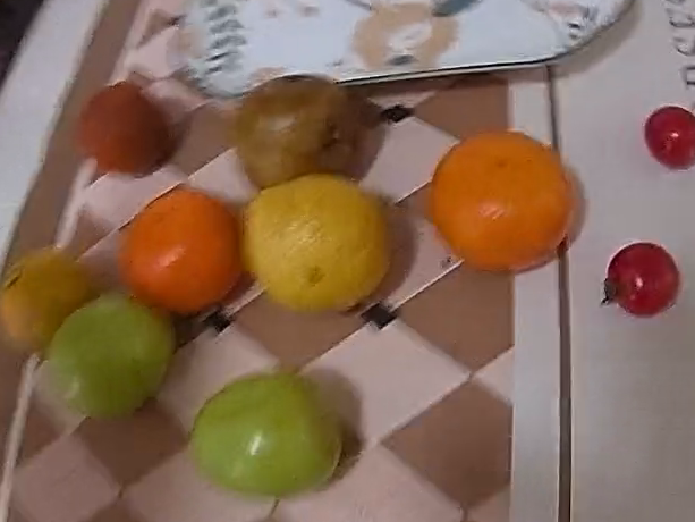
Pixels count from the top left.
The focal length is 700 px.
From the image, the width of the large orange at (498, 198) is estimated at 63 mm.
